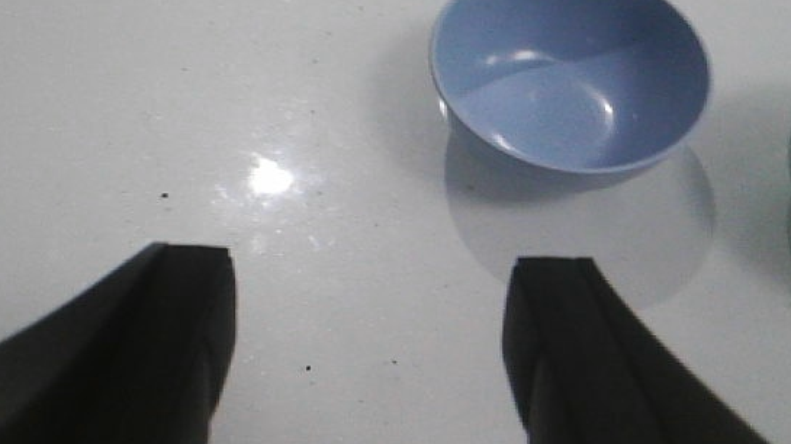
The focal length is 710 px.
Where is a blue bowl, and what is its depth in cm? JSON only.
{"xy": [562, 63], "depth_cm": 40.5}
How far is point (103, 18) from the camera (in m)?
0.431
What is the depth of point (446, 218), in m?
0.355
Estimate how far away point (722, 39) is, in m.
0.423
